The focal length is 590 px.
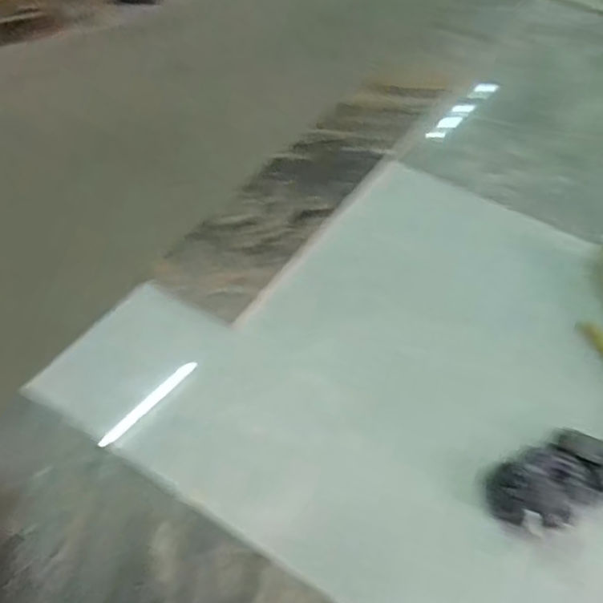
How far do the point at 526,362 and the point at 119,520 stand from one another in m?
0.435

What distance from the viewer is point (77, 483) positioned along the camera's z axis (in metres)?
0.497

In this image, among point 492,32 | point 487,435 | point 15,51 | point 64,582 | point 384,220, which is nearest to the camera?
point 64,582

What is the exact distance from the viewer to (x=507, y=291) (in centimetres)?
69.8

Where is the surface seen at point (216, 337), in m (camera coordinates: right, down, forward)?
(-0.089, 0.038, 0.608)

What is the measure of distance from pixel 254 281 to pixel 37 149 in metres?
1.694

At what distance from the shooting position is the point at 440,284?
27.67 inches

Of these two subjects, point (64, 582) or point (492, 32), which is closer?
point (64, 582)

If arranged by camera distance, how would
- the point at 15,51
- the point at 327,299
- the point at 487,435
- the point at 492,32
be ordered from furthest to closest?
1. the point at 15,51
2. the point at 492,32
3. the point at 327,299
4. the point at 487,435

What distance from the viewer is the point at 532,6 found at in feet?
3.923

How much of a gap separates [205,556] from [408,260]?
413 millimetres

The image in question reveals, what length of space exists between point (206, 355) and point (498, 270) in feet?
1.220

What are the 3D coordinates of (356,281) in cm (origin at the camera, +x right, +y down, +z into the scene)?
(6.5, -2.4, 69.0)

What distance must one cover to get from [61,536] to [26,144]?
1885 millimetres

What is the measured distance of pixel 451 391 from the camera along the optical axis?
61.5 centimetres

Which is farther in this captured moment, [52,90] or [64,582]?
[52,90]

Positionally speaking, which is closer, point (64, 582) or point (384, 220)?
point (64, 582)

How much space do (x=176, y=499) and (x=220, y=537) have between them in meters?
0.050

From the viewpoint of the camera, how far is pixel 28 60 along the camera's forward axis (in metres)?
1.949

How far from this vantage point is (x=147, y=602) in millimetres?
446

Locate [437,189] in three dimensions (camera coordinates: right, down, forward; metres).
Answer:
(0.190, -0.156, 0.819)

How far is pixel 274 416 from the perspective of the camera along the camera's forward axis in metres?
0.575

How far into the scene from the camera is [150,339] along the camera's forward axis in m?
0.586
